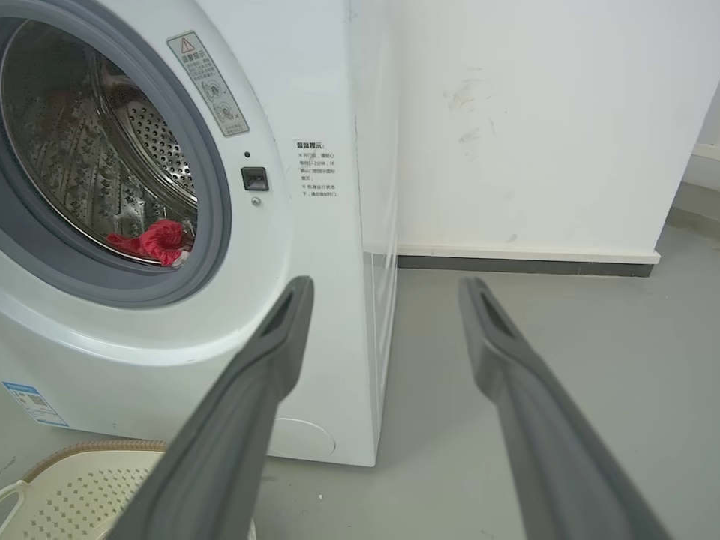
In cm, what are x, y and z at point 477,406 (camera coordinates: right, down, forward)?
(21.6, 25.2, 67.6)

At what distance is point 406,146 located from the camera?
873mm

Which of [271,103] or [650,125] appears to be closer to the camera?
[271,103]

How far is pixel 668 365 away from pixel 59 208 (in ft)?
3.634

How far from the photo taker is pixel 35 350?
52.7 centimetres

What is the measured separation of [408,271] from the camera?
104.2 cm

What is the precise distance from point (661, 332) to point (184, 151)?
3.231 ft

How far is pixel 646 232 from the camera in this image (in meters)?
0.877

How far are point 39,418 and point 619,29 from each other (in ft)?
4.239

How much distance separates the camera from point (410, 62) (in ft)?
2.525

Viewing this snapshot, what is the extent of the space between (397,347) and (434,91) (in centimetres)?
56.5

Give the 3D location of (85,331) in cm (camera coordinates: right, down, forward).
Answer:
(-37.0, 8.2, 51.2)

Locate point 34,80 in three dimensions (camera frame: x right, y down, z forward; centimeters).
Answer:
(-43.5, -25.3, 49.3)

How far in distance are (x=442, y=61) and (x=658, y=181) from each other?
570mm

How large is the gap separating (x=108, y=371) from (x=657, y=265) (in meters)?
1.283

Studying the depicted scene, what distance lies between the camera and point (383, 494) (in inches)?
22.17

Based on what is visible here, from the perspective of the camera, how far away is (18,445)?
0.667m

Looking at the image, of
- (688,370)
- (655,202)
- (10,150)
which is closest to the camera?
(10,150)

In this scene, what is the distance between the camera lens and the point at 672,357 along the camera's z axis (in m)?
0.731

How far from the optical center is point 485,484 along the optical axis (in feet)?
1.851

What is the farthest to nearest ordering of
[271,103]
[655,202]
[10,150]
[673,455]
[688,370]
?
[655,202]
[688,370]
[673,455]
[10,150]
[271,103]

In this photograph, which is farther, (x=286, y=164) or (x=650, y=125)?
(x=650, y=125)

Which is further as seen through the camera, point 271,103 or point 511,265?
point 511,265
